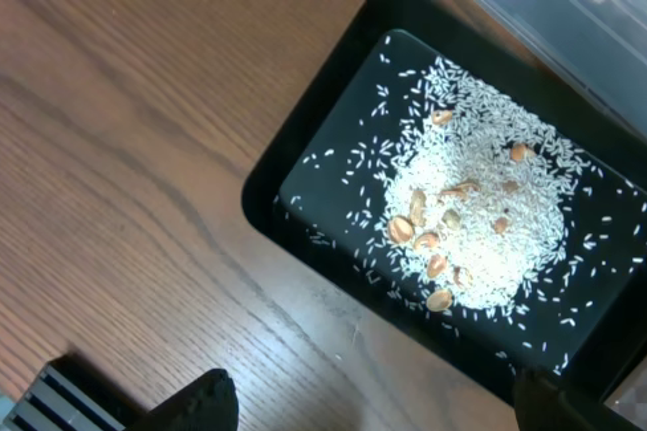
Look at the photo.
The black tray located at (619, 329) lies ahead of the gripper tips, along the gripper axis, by 16.8 cm.
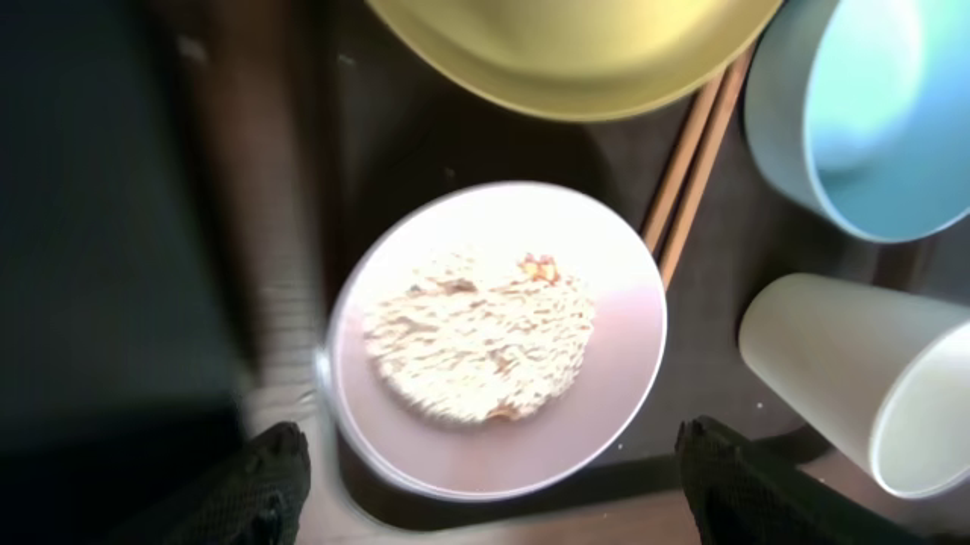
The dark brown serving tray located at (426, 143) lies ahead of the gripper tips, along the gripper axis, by 11.9 cm.
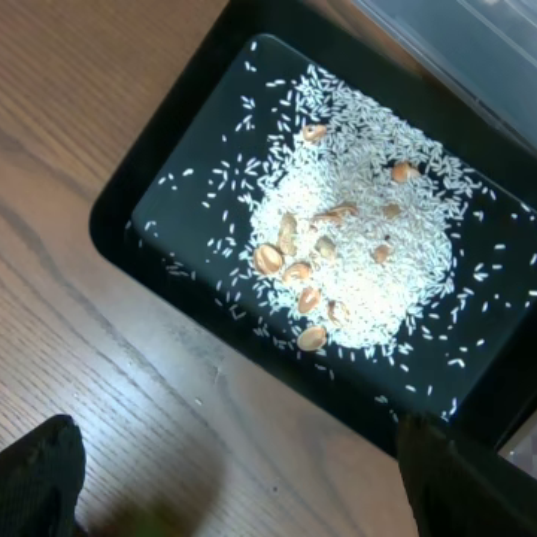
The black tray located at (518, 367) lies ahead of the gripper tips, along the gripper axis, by 16.8 cm.
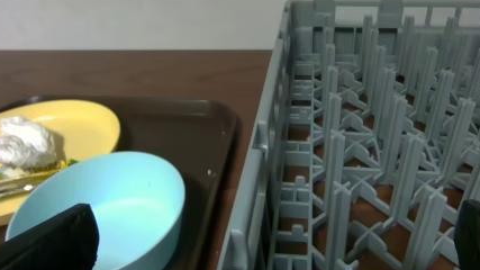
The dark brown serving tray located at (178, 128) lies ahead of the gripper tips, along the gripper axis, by 29.8 cm.
